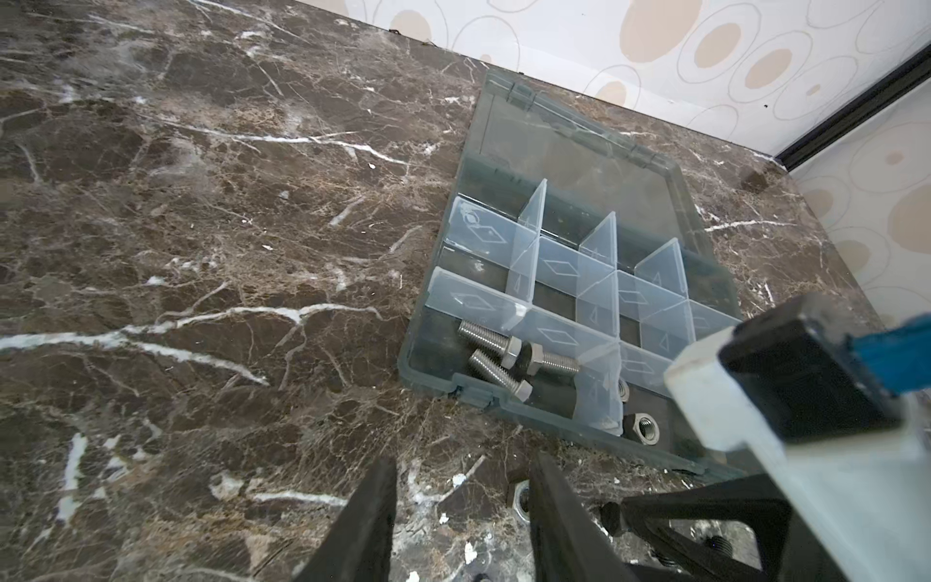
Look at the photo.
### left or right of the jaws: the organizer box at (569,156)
I'm going with right.

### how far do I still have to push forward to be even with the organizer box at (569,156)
Estimated 385 mm.

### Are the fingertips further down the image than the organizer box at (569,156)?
Yes.

